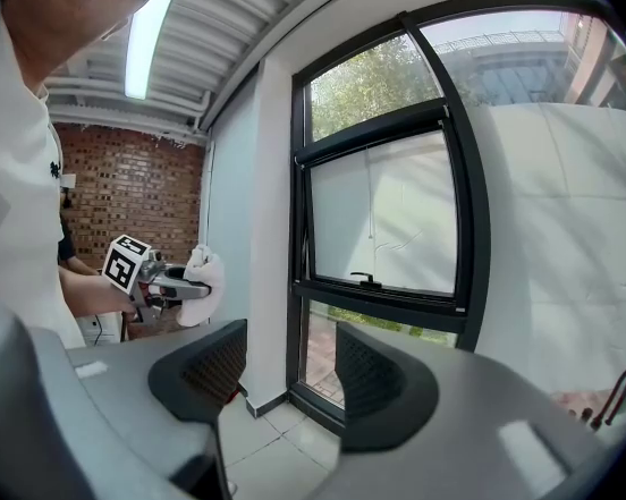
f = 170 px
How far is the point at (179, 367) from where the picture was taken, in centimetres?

about 4 centimetres

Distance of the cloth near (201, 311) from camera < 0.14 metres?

no

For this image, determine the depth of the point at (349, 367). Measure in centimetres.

about 8 centimetres

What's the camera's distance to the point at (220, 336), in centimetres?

about 7 centimetres

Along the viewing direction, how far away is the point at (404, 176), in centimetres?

about 52 centimetres

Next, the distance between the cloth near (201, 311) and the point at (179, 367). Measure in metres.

about 0.28 metres

